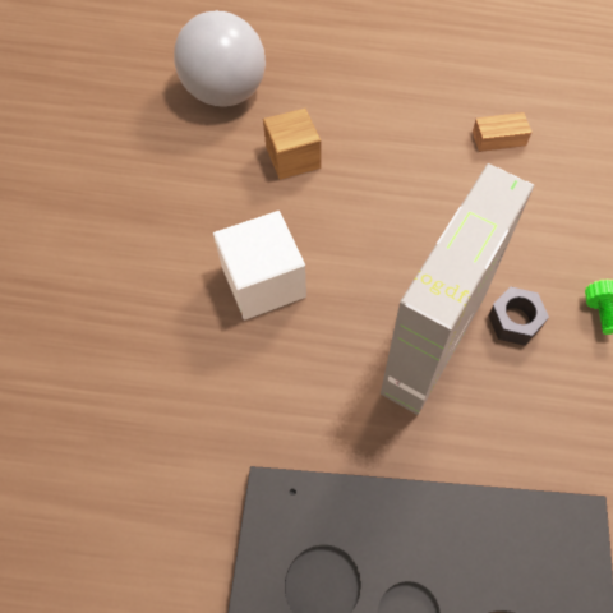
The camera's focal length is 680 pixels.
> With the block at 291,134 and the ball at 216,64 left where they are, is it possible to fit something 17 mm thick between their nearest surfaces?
Yes.
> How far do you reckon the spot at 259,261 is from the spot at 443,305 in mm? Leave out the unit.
146
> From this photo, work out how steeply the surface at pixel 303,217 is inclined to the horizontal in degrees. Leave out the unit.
0
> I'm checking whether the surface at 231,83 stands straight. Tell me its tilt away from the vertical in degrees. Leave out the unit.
11
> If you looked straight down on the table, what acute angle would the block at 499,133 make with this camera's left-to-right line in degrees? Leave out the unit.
9
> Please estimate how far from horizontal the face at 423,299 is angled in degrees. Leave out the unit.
0
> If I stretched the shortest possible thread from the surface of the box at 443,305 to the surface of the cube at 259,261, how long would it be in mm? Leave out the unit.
76
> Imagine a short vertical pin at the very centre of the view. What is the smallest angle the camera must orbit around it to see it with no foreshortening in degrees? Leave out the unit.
63
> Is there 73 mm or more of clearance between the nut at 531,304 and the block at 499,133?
Yes.
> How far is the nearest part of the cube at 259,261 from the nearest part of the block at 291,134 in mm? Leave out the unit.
57
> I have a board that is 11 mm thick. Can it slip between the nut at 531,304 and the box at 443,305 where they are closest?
No.
